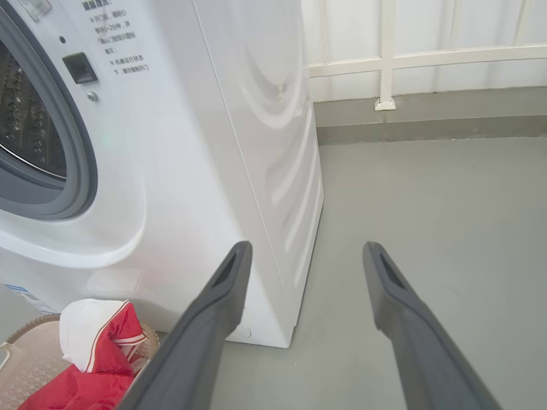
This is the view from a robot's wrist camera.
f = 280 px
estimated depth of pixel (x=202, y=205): 265 mm
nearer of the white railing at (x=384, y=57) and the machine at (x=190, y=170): The machine
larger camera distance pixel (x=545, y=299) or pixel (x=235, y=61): Pixel (x=545, y=299)
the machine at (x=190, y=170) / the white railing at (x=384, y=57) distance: 802 mm
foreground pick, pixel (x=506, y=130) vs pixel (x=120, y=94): Pixel (x=120, y=94)
